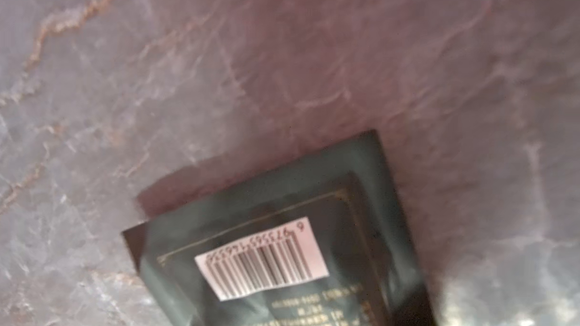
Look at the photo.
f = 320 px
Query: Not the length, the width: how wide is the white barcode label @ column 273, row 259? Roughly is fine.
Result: 16 mm
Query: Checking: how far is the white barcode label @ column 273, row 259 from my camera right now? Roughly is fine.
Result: 92 mm
